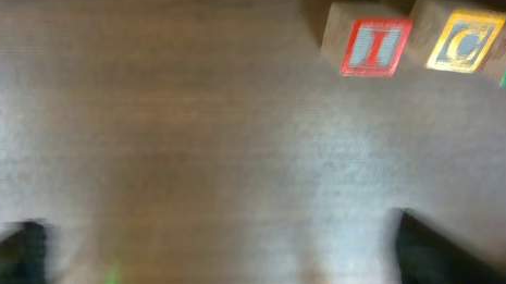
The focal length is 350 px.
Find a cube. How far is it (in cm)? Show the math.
Pixel: (367, 29)
Endpoints: (326, 30), (402, 49)
Span in pixels = √((402 - 326)² + (49 - 30)²) = 78 px
Actual span ≈ 4.0 cm
Depth = focal length × actual span / span in pixels = 350 × 4.0 / 78 = 17.9 cm
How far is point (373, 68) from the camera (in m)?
0.183
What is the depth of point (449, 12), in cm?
17.1
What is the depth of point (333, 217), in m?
0.289
